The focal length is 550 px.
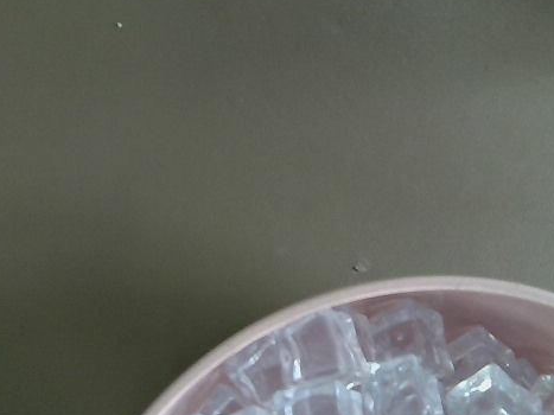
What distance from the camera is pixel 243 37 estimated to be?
0.769 ft

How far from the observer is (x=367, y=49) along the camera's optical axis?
23.6cm

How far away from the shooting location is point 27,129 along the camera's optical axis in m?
0.23

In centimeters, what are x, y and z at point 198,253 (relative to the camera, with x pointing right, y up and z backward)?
(-3.4, -2.0, -23.6)

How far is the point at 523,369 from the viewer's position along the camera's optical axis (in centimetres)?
20.2

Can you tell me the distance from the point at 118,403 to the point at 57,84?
0.453 feet

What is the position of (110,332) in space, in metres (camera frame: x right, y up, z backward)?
(-0.071, -0.054, -0.236)

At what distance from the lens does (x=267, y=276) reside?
237 mm

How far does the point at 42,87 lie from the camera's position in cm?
23.3

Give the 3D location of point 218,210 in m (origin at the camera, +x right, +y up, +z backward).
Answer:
(-0.025, -0.001, -0.236)

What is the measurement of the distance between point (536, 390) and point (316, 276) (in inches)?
3.78

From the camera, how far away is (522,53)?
0.24 metres

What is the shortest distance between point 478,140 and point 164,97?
0.14 meters

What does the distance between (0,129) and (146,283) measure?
0.09m

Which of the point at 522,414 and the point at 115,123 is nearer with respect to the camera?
the point at 522,414

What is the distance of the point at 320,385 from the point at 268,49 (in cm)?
13.9

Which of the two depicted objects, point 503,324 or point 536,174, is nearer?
point 503,324

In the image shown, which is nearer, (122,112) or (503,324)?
(503,324)

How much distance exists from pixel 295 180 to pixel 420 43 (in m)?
0.08

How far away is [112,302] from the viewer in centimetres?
23.6

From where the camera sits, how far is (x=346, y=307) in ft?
0.56
